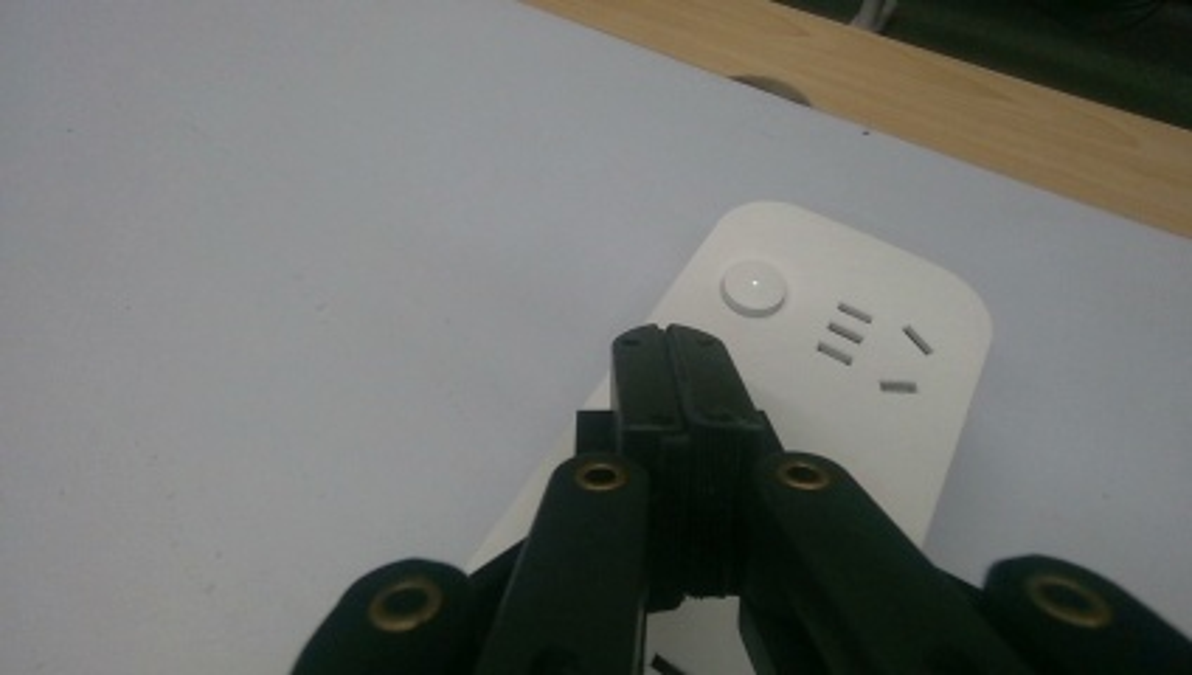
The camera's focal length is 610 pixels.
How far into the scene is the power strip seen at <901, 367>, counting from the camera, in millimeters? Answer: The power strip seen at <901, 367> appears at a camera distance of 130 mm.
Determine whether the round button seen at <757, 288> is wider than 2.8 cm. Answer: no
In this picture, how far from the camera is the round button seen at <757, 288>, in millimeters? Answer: The z-distance from the camera to the round button seen at <757, 288> is 139 mm.
